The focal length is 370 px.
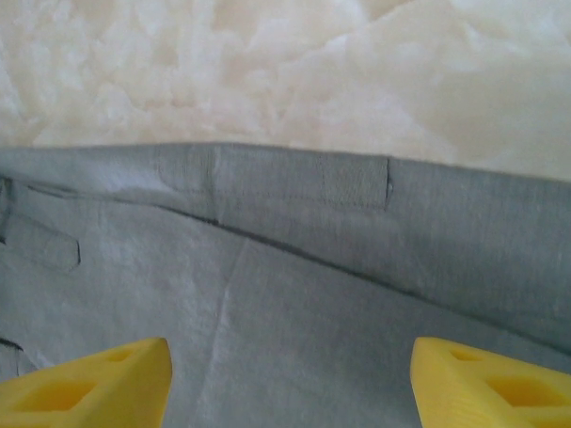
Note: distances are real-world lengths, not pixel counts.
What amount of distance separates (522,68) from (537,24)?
16 millimetres

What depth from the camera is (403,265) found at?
17.0 cm

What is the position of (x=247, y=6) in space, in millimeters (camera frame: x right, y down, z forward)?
(-20, -110, 196)

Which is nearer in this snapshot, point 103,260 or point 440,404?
point 440,404

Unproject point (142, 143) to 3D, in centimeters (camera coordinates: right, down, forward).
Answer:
(-8.8, -4.4, 22.9)

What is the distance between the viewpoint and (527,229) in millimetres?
147

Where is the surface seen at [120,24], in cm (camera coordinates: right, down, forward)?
(-10.6, -12.2, 23.8)

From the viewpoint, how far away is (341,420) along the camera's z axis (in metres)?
0.165

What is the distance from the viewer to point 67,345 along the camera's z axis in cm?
26.0

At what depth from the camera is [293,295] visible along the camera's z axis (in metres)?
0.177

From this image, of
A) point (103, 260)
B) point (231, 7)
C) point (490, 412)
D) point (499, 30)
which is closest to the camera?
point (490, 412)

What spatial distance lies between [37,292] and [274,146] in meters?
0.218

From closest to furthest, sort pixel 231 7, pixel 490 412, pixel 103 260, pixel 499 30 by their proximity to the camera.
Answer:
pixel 490 412 < pixel 499 30 < pixel 231 7 < pixel 103 260

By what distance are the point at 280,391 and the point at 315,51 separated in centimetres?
16.7

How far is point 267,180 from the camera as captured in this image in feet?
0.639

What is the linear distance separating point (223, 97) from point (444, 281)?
0.149 m

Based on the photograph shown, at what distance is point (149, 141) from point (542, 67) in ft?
0.686

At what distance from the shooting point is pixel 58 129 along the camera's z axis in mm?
275

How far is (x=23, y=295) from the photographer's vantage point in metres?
0.281

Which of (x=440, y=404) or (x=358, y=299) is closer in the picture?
(x=440, y=404)

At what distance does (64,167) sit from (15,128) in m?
0.092

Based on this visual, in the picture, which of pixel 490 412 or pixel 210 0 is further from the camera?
pixel 210 0

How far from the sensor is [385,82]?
16.8 centimetres
